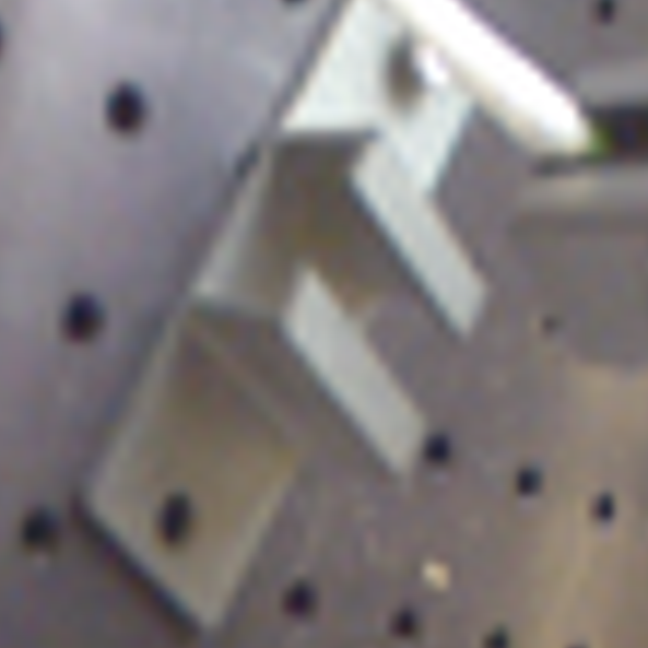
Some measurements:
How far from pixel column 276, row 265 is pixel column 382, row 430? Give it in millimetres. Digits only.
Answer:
27
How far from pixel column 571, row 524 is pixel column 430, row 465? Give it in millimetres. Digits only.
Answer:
40
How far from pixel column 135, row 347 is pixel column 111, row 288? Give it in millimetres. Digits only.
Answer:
8
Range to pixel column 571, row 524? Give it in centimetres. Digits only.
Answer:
25.2
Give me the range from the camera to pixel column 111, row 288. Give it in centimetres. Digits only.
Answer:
18.6
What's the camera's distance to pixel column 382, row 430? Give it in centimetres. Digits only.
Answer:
18.1
